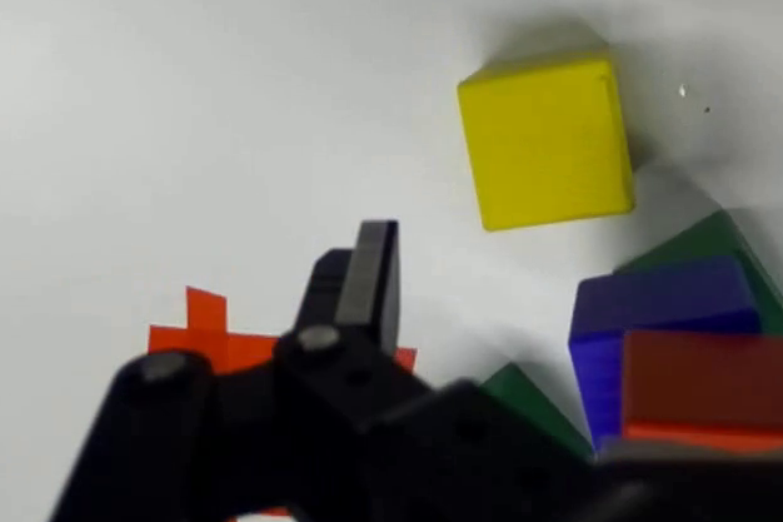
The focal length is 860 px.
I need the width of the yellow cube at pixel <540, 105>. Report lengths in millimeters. 49 millimeters.
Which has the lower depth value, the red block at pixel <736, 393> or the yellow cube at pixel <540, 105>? The red block.
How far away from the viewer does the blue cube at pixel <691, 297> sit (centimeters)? 23.6 centimeters.
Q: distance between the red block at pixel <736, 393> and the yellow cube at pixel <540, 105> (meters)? 0.111 meters.
